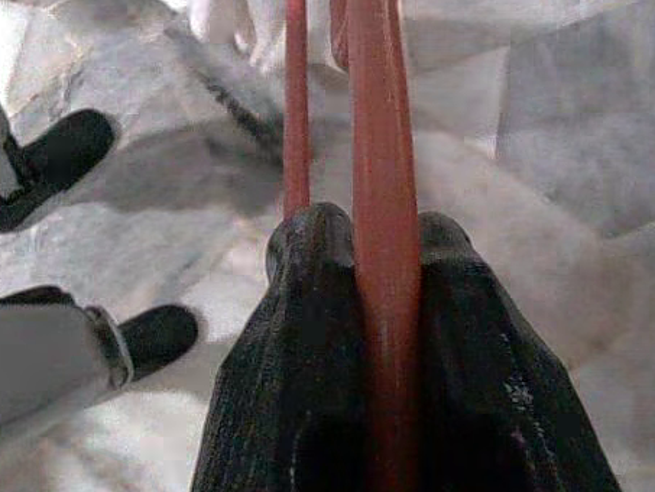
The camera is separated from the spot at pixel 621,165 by 0.797 m.
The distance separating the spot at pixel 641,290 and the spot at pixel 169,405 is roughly 0.626 m.
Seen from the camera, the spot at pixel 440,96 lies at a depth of 0.770 m.
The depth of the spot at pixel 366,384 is 0.067 m.
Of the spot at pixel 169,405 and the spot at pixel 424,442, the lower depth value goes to the spot at pixel 424,442.
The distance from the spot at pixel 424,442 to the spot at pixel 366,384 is 0.009 m.
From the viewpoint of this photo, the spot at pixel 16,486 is 0.666 m away.
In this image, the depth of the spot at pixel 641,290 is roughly 0.787 m.
